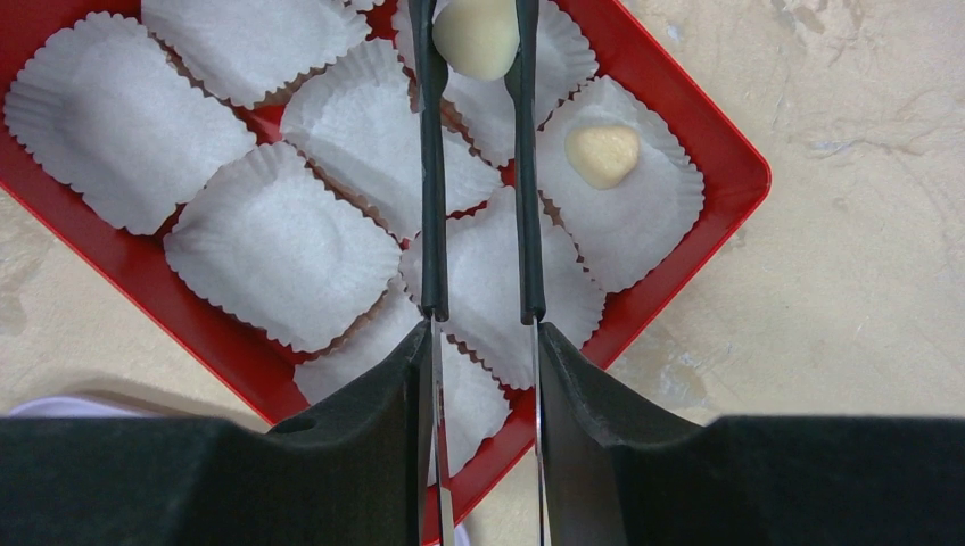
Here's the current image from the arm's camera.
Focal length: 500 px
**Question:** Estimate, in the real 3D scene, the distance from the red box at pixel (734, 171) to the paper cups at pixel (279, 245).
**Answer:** 0.201 meters.

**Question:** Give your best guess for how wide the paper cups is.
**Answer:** 0.084 meters.

